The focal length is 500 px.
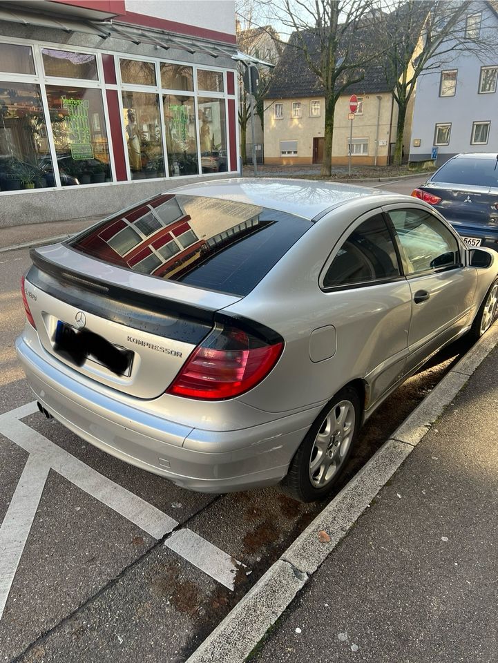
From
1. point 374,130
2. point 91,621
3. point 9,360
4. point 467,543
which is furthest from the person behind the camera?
point 374,130

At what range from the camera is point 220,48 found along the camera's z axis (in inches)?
543

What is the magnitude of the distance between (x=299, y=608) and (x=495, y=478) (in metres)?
1.52

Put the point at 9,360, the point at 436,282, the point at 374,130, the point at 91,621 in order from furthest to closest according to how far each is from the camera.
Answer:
the point at 374,130, the point at 9,360, the point at 436,282, the point at 91,621

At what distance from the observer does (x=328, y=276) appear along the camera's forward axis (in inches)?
99.5

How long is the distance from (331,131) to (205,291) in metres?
23.2

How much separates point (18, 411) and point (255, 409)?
2.23 metres

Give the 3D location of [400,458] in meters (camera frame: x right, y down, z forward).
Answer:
(0.93, 0.78, 3.05)

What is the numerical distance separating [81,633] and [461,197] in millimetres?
7363

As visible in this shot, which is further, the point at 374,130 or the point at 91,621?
the point at 374,130

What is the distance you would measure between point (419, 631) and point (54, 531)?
175cm

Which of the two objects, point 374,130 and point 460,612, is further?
point 374,130

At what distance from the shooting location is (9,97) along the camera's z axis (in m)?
9.97

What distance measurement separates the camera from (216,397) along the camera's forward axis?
2.07 meters

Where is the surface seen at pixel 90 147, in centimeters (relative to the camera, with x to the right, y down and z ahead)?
(-367, -425, 1152)

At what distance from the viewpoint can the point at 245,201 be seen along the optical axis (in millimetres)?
2916

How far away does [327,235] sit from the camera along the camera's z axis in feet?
8.45

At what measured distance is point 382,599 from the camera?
216 cm

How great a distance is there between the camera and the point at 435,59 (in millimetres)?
34938

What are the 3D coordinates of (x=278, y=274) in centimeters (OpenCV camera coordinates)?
(14, -27, 232)

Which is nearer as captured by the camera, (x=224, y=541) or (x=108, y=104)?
(x=224, y=541)

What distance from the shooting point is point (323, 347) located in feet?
7.78

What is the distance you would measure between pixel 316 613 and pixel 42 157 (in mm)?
11024
